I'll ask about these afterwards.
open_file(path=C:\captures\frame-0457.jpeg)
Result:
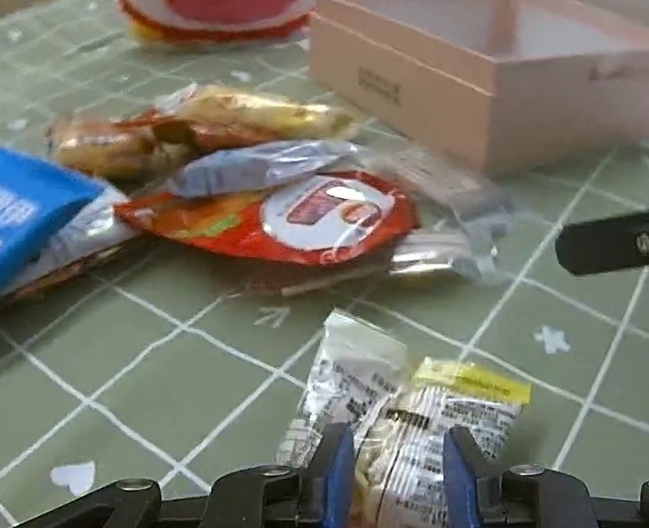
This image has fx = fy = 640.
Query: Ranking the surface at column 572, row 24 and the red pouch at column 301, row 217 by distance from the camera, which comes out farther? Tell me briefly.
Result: The surface at column 572, row 24, by depth.
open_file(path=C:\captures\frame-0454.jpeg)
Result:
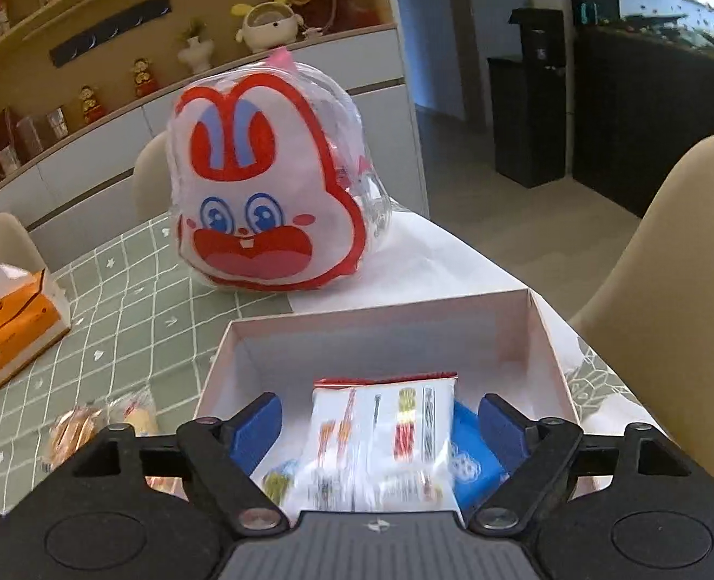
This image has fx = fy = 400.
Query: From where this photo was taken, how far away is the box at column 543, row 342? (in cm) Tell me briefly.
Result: 20.7 centimeters.
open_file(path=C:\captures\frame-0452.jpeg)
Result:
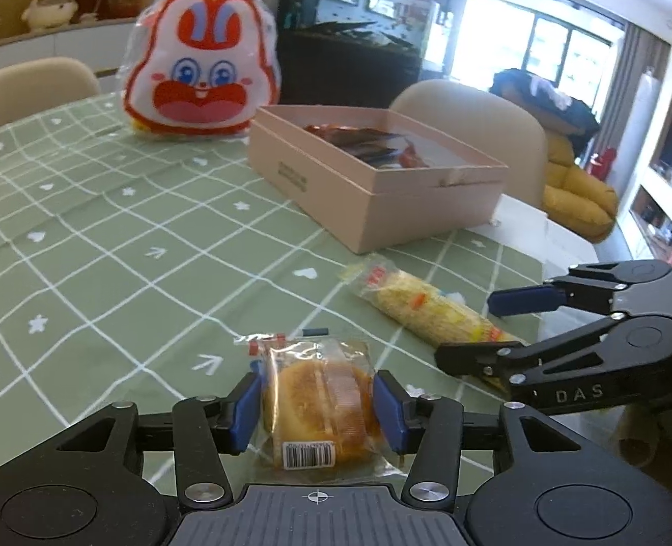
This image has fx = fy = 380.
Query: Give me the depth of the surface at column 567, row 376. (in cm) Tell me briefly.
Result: Close to 12.6 centimeters.
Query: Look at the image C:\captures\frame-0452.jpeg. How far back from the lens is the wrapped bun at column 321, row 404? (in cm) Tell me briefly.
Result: The camera is 12.6 centimeters from the wrapped bun at column 321, row 404.
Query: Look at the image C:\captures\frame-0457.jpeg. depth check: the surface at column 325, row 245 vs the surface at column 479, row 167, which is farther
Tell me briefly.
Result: It's the surface at column 479, row 167.
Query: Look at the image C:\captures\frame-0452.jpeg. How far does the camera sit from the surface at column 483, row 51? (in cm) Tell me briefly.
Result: It's about 361.3 centimeters away.
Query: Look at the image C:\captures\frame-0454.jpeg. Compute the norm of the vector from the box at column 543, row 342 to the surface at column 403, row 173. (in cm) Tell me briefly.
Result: Looks like 130.6 centimeters.
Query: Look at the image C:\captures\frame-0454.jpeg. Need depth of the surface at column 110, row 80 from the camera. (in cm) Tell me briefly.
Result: Roughly 110.6 centimeters from the viewpoint.
